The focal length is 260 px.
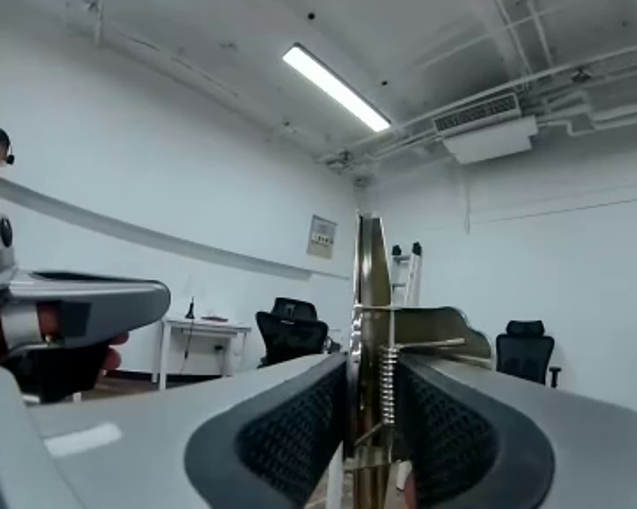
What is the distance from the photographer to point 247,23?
747.9cm

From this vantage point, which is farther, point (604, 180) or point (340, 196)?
point (340, 196)

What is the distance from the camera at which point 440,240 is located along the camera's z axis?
37.468 feet

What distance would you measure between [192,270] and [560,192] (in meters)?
14.661

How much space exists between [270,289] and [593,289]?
1291.1 cm

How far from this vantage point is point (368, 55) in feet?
26.932

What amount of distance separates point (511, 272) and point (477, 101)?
676.0cm

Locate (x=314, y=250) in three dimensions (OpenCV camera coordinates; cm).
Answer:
(-23.7, -17.8, 1387.2)

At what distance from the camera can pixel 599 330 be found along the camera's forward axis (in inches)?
225.37

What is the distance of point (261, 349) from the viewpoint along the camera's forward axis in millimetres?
11601

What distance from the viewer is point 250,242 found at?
38.771 feet

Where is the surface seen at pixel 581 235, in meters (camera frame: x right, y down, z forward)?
(9.172, -0.505, 6.667)

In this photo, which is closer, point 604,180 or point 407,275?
point 604,180

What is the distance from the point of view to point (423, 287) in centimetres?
1162.4

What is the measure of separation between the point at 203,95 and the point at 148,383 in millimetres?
11579

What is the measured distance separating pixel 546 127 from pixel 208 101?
47.165 ft

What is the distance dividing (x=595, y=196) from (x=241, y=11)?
14174 mm

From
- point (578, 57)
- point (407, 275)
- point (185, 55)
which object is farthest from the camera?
point (407, 275)

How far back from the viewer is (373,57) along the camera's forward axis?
8238mm

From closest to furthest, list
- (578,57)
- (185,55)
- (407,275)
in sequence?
(578,57)
(185,55)
(407,275)

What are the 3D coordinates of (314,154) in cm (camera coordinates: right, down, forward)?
(-34.0, -535.5, 1383.4)

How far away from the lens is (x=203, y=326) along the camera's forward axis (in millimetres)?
9075

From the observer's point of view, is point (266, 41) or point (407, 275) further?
point (407, 275)
